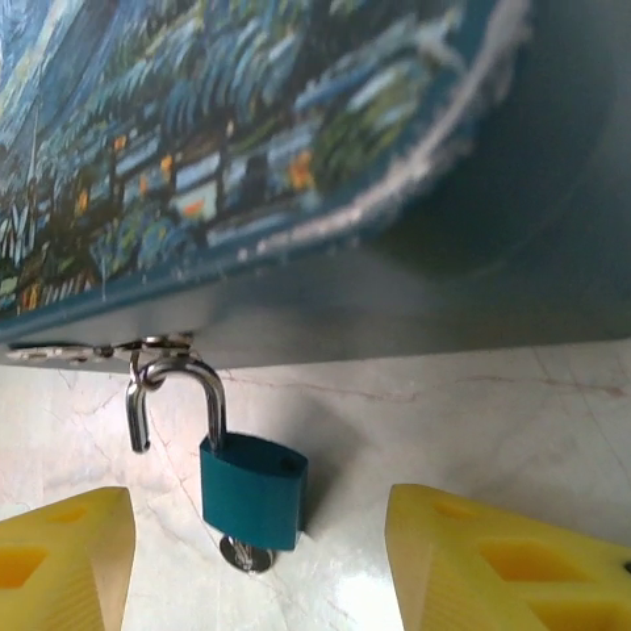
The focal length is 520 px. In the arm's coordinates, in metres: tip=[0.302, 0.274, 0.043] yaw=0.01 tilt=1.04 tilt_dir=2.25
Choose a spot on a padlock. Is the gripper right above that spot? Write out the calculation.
Padlock: at (254, 489)
Spot straight below the gripper: (365, 502)
Offset right in the picture: about -0.014 m
Offset up in the picture: about 0.003 m
Picture right, in the arm's axes = (cos(yaw), sin(yaw)) = (cos(0.01), sin(0.01)) = (1.000, 0.010)
Picture up, in the arm's axes = (-sin(yaw), cos(yaw)) = (-0.010, 1.000)
Move = offset right * picture right + offset up * picture up = -0.014 * (1.000, 0.010) + 0.003 * (-0.010, 1.000) = (-0.014, 0.003) m
Goal = tip + move = (0.302, 0.274) + (-0.014, 0.003) = (0.288, 0.277) m
Distance to move = sqrt((-0.014)^2 + 0.003^2) = 0.014 m
Lined up (within 0.02 m)? 0.014 < 0.02, so yes
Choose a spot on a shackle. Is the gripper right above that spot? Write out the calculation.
Shackle: at (214, 408)
Spot straight below the gripper: (365, 502)
Offset right in the picture: about -0.017 m
Offset up in the picture: about 0.020 m
Picture right, in the arm's axes = (cos(yaw), sin(yaw)) = (cos(0.01), sin(0.01)) = (1.000, 0.010)
Picture up, in the arm's axes = (-sin(yaw), cos(yaw)) = (-0.010, 1.000)
Move = offset right * picture right + offset up * picture up = -0.017 * (1.000, 0.010) + 0.020 * (-0.010, 1.000) = (-0.017, 0.020) m
Goal = tip + move = (0.302, 0.274) + (-0.017, 0.020) = (0.285, 0.294) m
Distance to move = sqrt((-0.017)^2 + 0.020^2) = 0.026 m
Lined up (within 0.02 m)? 0.026 >= 0.02, so no
